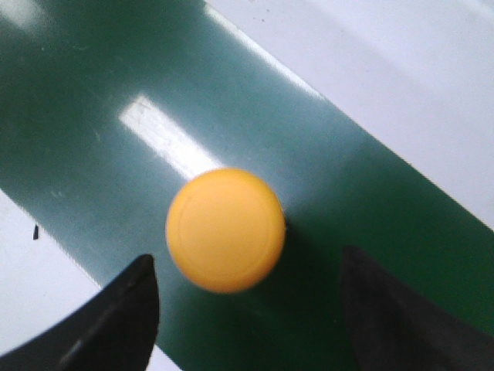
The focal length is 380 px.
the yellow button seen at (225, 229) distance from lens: 12.0 centimetres
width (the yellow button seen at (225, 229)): 3.9 centimetres
